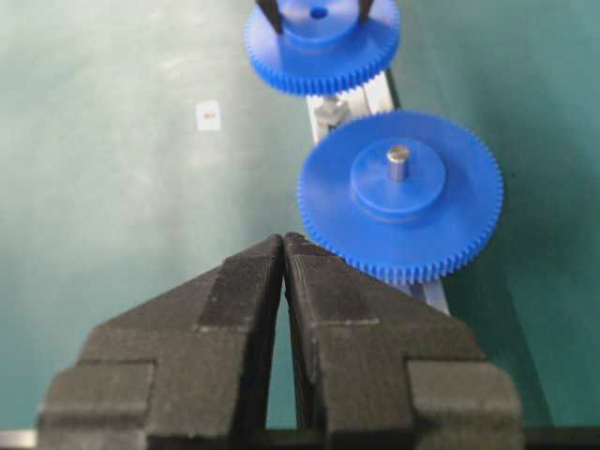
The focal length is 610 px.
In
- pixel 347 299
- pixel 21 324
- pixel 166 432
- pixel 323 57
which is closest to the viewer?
pixel 166 432

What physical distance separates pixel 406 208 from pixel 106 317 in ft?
0.67

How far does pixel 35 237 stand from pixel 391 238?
10.18 inches

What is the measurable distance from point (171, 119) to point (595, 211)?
315mm

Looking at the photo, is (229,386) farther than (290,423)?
No

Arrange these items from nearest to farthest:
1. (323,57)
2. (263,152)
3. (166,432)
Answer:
(166,432) → (323,57) → (263,152)

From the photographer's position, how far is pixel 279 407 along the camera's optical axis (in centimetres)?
34.5

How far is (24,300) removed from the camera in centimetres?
41.0

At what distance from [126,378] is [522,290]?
336mm

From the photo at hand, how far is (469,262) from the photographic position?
384mm

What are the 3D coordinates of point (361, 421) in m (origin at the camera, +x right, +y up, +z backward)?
(0.007, -0.021, -0.069)

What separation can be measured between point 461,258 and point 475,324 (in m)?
0.05

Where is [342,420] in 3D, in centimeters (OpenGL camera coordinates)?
(0.5, -2.1, -6.9)

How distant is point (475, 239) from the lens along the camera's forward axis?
33.6 cm

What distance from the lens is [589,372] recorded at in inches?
13.30

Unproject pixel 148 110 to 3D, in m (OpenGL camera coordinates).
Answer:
(-0.119, 0.100, -0.492)

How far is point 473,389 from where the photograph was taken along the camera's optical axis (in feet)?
0.24

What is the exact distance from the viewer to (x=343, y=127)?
1.280 ft

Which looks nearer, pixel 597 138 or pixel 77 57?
pixel 597 138

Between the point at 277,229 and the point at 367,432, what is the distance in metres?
0.35

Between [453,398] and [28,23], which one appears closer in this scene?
[453,398]

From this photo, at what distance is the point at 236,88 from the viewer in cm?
49.2

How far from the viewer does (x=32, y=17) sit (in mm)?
578
